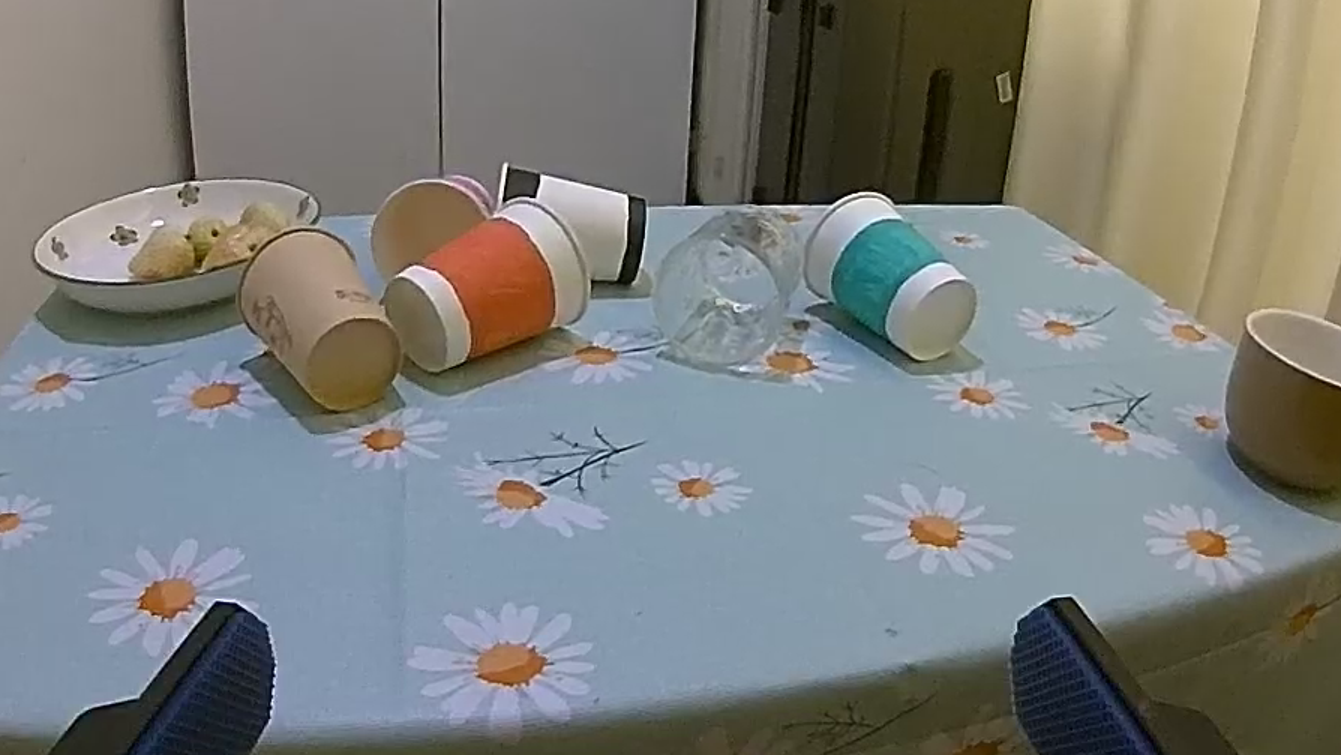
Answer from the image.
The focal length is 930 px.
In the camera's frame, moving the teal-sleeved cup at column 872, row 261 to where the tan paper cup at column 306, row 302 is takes 29 cm left, 3 cm down and 9 cm back.
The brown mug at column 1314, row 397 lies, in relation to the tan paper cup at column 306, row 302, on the right side of it in the image.
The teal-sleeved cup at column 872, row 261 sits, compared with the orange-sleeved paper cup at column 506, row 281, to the right in the photo.
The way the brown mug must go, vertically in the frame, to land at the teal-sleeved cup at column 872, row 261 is up.
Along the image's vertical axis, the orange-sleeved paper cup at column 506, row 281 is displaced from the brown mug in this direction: up.
